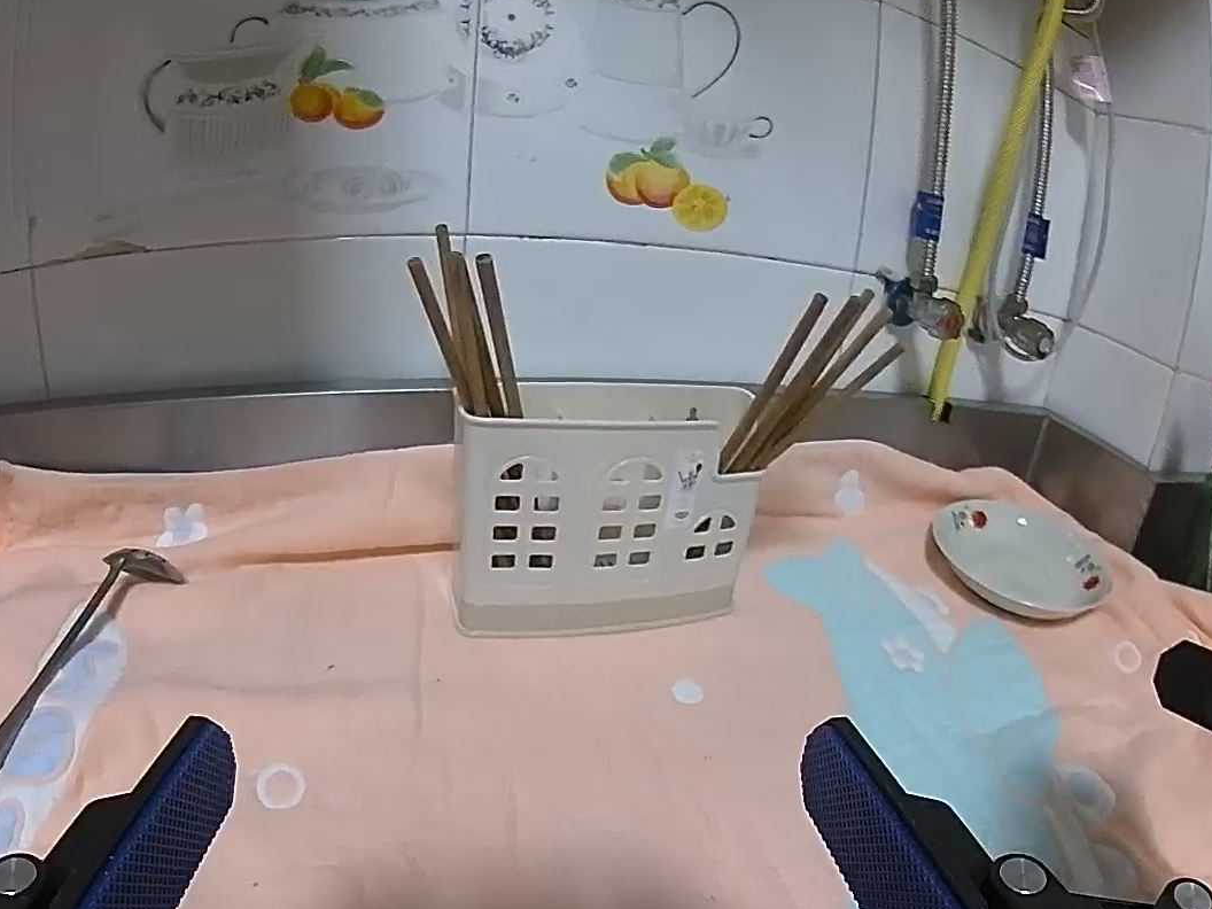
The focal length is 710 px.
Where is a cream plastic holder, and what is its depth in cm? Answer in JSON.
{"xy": [597, 505], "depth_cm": 40.3}
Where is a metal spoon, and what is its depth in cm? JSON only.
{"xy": [124, 562], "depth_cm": 41.2}
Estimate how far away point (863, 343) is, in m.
0.364
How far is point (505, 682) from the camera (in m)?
0.398
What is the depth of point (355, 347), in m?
0.493
